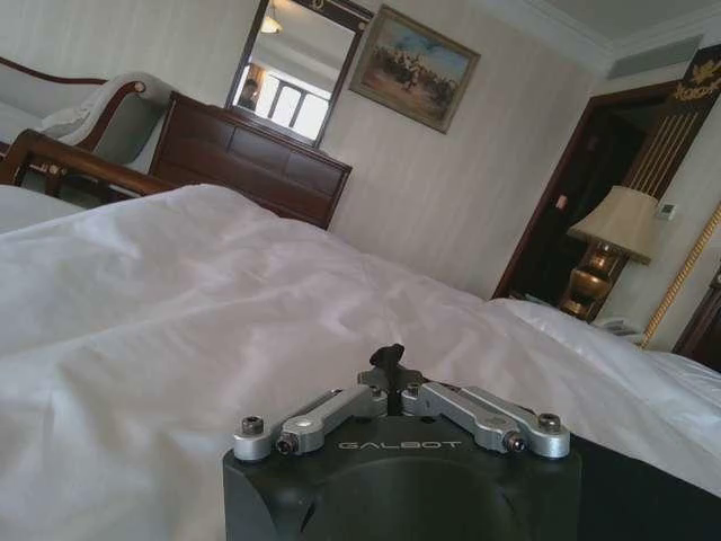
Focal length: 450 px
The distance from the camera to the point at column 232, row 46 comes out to 3.0 meters.
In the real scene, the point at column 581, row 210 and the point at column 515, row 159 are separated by 0.6 meters, point to point.
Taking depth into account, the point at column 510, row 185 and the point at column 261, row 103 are 2.0 meters apart.
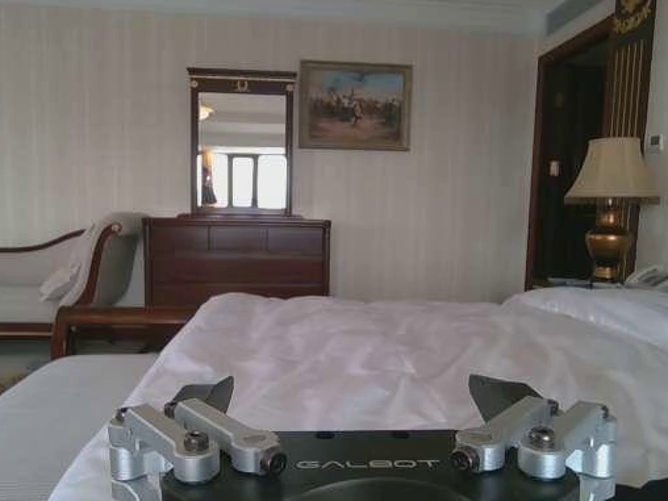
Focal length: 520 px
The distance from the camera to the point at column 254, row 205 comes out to 3.7 meters.
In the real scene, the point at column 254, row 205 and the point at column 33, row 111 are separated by 1.6 meters, point to point.
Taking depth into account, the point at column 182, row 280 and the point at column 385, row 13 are 2.3 meters apart.
